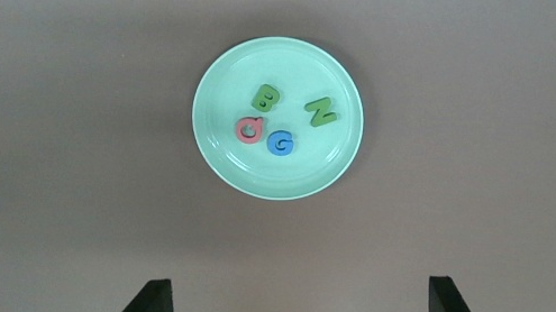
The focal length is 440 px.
Prompt: Relative to my gripper, is the pale green plate at x=220, y=161 on the left or the right?
Response: I'd say left.

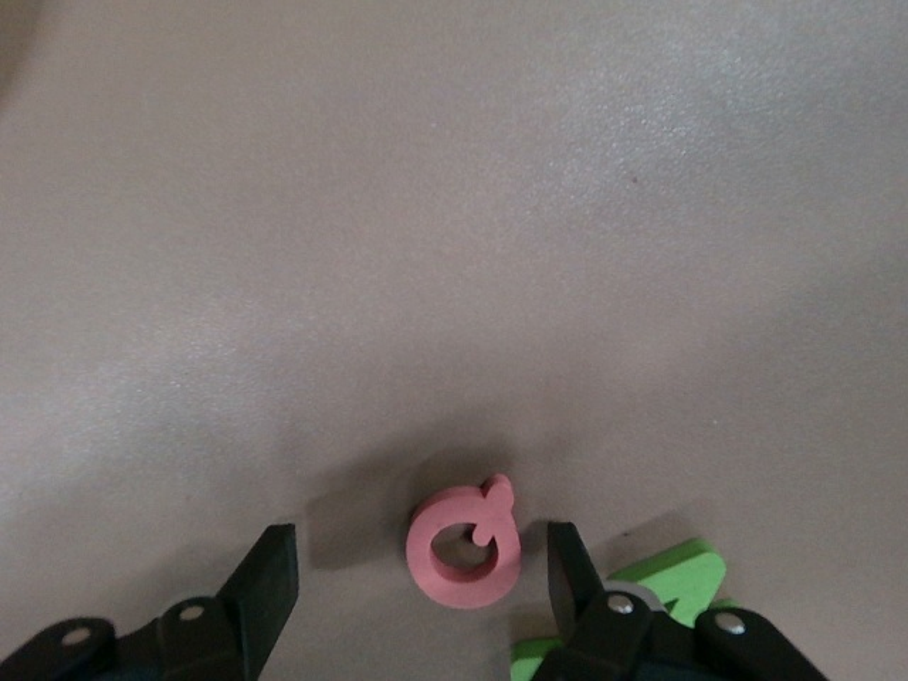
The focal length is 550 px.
Prompt: Relative to my gripper, is the bright green letter at x=666, y=583 on the left or the right?
Response: I'd say right.

